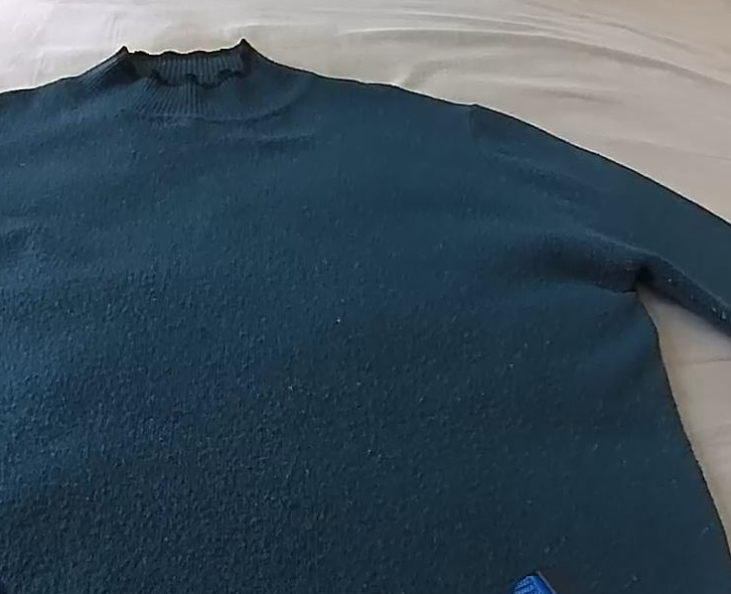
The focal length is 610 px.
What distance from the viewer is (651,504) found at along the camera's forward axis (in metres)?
0.22

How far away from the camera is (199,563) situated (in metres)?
0.18

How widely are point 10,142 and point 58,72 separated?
10.4 cm

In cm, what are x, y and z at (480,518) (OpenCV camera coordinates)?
(4.3, 7.7, 20.7)

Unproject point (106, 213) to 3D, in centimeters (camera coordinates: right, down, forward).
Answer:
(-13.1, -4.7, 29.7)

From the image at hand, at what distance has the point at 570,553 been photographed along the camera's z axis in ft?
0.66

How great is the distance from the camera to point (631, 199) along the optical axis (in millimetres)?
375

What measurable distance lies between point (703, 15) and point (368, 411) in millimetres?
1065

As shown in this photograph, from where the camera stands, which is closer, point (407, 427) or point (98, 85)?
point (407, 427)

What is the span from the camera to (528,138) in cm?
40.3

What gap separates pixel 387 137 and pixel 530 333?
0.16 meters

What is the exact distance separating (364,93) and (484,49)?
0.578ft

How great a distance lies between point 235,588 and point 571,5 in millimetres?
784

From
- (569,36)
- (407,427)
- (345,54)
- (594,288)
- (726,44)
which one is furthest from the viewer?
(726,44)

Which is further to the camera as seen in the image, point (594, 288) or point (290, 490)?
point (594, 288)

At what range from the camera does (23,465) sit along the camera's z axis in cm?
19.0

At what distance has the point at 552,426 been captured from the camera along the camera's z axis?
9.49 inches

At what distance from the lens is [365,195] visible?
329mm

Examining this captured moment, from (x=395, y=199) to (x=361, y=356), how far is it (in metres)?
0.11

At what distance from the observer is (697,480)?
0.23m

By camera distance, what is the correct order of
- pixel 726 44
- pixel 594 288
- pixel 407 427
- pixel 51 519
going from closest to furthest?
1. pixel 51 519
2. pixel 407 427
3. pixel 594 288
4. pixel 726 44

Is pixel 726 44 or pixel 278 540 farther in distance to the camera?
pixel 726 44

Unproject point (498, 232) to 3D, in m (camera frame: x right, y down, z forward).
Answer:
(0.071, -0.035, 0.323)
